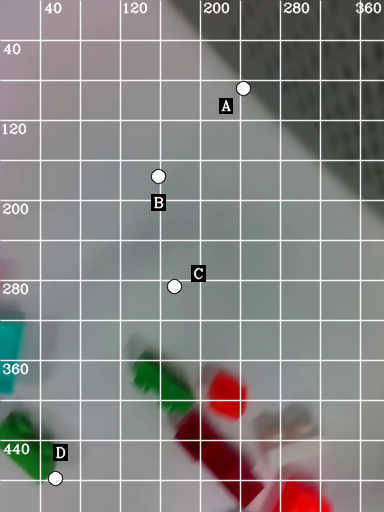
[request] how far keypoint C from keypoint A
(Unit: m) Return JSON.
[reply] {"result_m": 0.104}
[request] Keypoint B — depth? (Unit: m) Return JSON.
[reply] {"result_m": 0.244}
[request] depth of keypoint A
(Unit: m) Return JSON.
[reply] {"result_m": 0.249}
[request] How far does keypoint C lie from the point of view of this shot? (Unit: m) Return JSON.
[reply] {"result_m": 0.247}
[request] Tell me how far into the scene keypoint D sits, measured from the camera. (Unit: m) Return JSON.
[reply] {"result_m": 0.240}
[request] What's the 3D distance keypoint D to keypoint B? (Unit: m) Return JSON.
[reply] {"result_m": 0.152}
